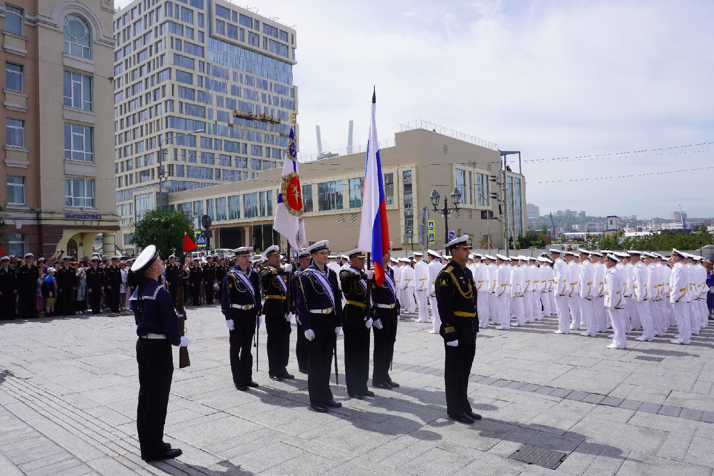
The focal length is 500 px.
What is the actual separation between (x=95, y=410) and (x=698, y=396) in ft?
26.7

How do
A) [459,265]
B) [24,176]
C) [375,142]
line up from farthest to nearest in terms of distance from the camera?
[24,176] > [375,142] > [459,265]

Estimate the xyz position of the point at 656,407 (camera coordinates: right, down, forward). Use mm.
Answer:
(3834, 2170, 6426)

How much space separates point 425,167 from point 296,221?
149 ft

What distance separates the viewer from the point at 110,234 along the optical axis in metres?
31.8

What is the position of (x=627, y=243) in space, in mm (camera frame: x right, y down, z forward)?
(19850, 376, 36781)

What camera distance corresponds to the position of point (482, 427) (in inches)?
227

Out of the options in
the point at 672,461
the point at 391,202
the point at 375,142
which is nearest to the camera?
the point at 672,461

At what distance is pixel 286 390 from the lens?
7516mm

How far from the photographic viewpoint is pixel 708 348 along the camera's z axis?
34.0 feet

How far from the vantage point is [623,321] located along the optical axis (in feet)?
34.7

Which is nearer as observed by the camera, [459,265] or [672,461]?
[672,461]

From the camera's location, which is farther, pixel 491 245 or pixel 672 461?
pixel 491 245

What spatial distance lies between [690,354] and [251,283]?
851 cm

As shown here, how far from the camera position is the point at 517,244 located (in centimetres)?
5041

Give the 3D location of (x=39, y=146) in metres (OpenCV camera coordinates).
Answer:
(-17.43, -5.04, 27.56)

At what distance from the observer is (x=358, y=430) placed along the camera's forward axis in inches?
226

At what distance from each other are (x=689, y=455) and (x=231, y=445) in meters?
4.61

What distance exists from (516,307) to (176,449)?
36.8 ft

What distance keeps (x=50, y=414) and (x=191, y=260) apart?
54.5 ft

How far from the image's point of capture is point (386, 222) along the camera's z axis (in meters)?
7.71

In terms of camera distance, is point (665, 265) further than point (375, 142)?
Yes

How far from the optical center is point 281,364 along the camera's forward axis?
8250 millimetres
